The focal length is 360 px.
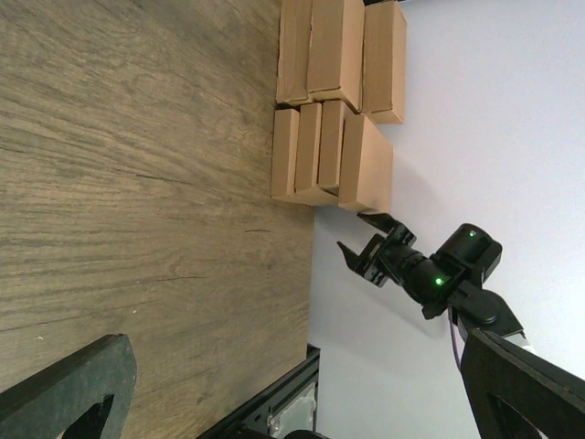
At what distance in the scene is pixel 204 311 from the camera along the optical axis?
428mm

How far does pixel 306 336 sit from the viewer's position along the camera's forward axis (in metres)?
0.702

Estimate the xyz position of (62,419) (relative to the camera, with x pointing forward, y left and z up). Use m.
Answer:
(0.068, 0.045, -0.038)

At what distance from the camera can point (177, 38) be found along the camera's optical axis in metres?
0.372

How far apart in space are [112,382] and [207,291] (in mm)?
356

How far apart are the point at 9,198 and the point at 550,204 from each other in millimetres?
716

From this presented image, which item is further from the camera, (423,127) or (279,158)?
(423,127)

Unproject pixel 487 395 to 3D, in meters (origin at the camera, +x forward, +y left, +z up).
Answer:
(0.083, -0.045, -0.040)

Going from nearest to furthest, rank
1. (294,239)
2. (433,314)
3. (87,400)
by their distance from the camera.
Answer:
(87,400), (433,314), (294,239)

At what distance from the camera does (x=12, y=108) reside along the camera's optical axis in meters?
0.242

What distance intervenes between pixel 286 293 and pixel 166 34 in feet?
1.378

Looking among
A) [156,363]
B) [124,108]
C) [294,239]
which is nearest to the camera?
[124,108]

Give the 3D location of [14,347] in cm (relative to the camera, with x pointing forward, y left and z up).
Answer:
(24.9, 19.9, -8.8)

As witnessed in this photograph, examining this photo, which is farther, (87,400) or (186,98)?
(186,98)

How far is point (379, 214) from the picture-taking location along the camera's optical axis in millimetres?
582

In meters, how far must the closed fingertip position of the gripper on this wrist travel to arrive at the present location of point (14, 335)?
0.255

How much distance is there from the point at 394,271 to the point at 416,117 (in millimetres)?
331

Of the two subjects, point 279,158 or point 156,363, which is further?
point 279,158

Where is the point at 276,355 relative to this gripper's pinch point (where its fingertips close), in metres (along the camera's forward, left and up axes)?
(0.501, 0.033, -0.186)

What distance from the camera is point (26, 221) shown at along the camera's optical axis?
25.2 cm

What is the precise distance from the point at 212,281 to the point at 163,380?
12.0 cm

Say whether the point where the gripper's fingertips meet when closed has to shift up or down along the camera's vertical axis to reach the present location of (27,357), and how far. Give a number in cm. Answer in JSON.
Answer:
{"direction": "down", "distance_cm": 6.3}

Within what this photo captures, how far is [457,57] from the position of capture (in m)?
0.657

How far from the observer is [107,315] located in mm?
314

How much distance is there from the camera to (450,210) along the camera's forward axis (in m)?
0.660

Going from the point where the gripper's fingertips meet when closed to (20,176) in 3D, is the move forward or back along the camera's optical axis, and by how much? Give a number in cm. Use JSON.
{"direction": "forward", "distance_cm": 15.3}

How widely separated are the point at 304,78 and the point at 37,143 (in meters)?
0.382
